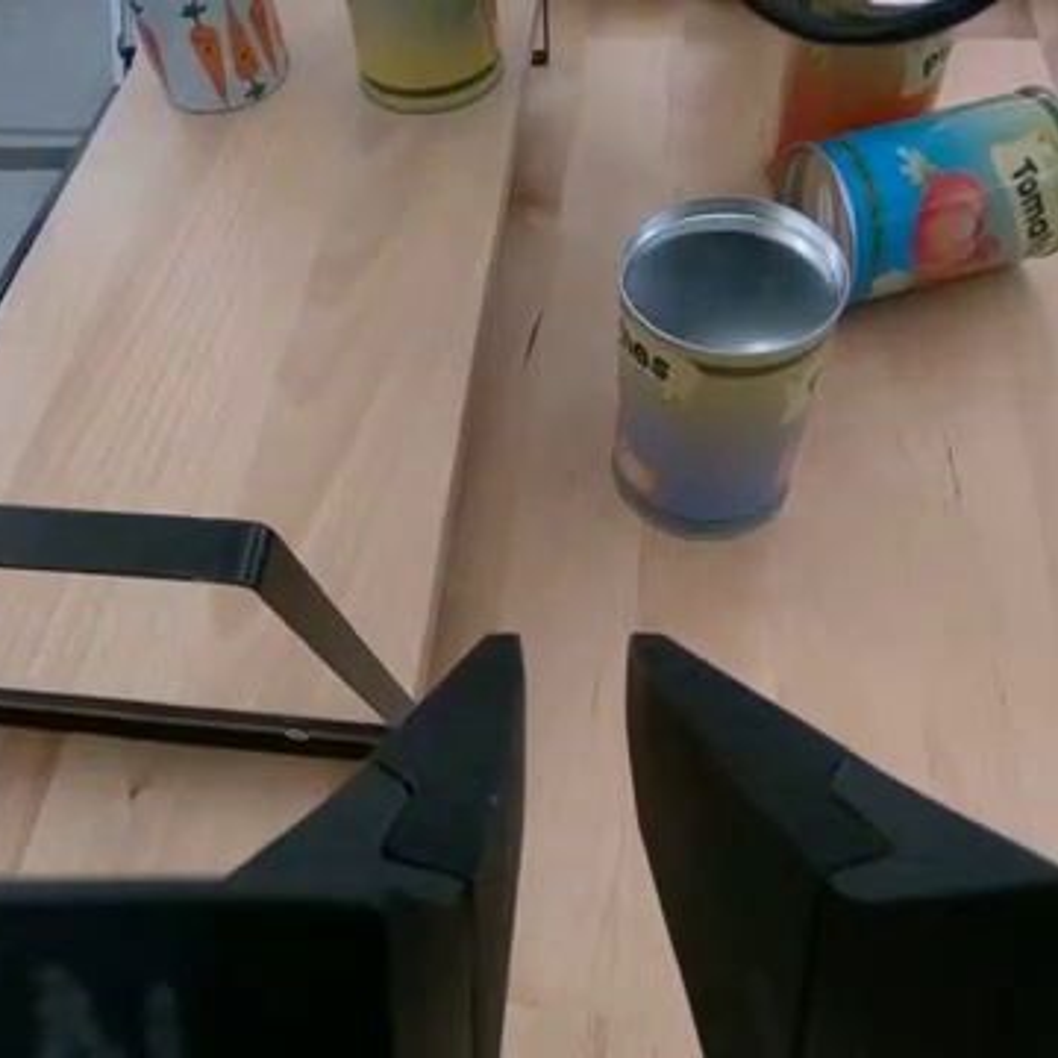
The upright silver-topped can: how wide?
(A) 0.059 m (B) 0.030 m (C) 0.116 m

A

Let me know the length of the upright silver-topped can.
(A) 0.241 m (B) 0.113 m (C) 0.165 m

B

